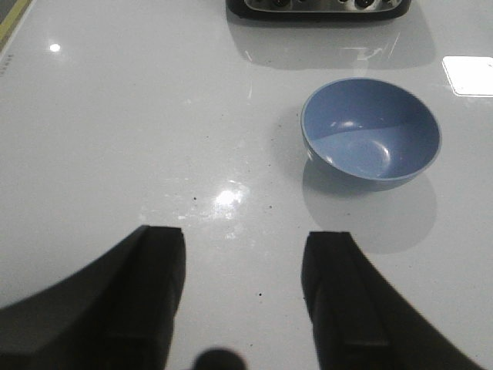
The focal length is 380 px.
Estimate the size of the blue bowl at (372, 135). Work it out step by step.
Physical size ≈ 13.3 cm
Edges: (305, 104), (433, 160)
Apparent size = sqrt((433 - 305)^2 + (160 - 104)^2) = 140 px
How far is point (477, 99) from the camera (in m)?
0.474
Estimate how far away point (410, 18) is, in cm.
57.3
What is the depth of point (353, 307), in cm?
8.2
